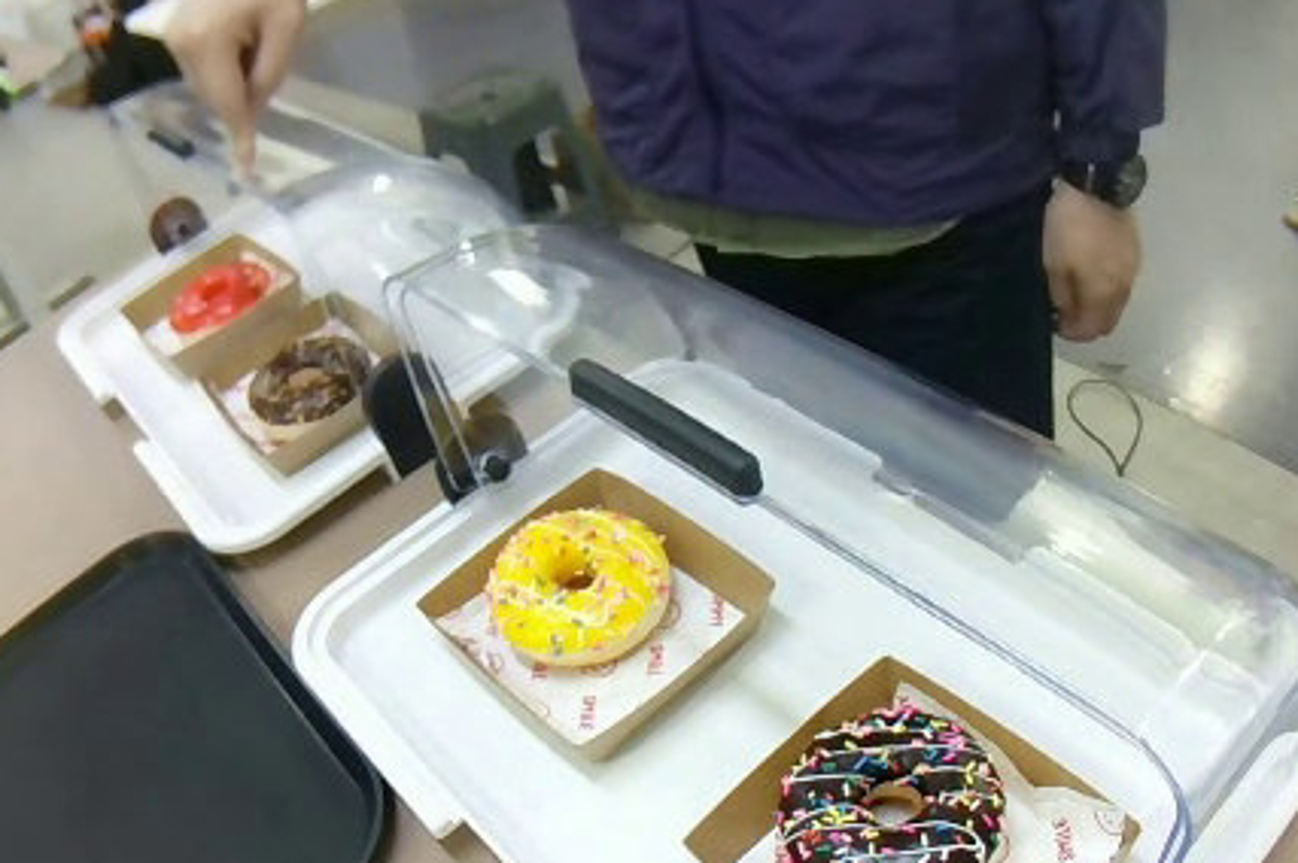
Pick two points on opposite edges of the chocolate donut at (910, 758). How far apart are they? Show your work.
Physical size ≈ 9.0 cm
Opposite edges: (783, 840), (997, 780)
Size in pixels = sqrt((997 - 783)^2 + (840 - 780)^2) = 222 px
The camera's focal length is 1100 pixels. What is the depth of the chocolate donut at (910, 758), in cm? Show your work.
Distance = focal length * physical size / size in pixels = 1100 * 9.0 / 222 = 44.6 cm
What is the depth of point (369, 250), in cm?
58.7
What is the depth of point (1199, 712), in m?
0.302
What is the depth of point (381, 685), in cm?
56.4
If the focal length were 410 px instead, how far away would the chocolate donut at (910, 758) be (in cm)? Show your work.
Distance = focal length * physical size / size in pixels = 410 * 9.0 / 222 = 16.6 cm
